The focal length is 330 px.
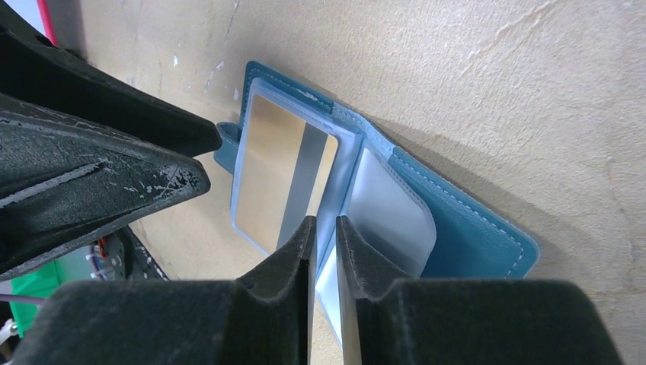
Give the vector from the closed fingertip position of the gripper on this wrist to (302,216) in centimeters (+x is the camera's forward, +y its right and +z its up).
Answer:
(1.4, -1.2, 0.1)

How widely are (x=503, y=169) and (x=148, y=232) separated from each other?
352 mm

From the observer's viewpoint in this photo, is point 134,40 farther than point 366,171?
Yes

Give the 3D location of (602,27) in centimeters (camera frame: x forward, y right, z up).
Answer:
(8.9, 7.4, 4.4)

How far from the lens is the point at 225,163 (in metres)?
0.204

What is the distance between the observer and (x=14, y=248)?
114 millimetres

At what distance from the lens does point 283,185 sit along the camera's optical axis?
0.544 ft

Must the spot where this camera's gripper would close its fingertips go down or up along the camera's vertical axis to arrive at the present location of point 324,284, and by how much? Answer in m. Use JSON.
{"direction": "down", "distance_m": 0.036}

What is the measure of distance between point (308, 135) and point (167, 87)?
0.520ft

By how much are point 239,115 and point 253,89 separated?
0.138 ft

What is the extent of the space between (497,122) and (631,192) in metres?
0.042

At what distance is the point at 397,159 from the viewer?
13.1cm

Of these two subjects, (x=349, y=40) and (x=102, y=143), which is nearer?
(x=102, y=143)

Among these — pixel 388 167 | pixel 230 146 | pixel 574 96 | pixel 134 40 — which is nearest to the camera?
pixel 574 96

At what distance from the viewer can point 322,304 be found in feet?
0.594

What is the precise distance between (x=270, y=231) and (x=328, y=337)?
74mm

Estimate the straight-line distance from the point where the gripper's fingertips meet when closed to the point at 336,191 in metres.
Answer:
0.015

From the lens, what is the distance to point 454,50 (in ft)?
0.373

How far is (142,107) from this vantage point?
14.7cm

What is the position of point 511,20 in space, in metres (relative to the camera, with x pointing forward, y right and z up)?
(0.101, 0.056, 0.052)

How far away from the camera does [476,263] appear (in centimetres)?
11.8

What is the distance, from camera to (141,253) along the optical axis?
37.0cm

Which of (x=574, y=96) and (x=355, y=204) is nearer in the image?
(x=574, y=96)

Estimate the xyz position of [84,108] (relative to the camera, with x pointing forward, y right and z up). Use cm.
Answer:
(14.2, -10.7, 3.5)

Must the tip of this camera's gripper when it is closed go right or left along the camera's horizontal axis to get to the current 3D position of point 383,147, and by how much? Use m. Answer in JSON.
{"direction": "right", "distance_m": 0.024}

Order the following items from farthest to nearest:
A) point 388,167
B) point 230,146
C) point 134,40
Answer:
point 134,40 > point 230,146 > point 388,167

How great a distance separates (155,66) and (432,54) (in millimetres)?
221
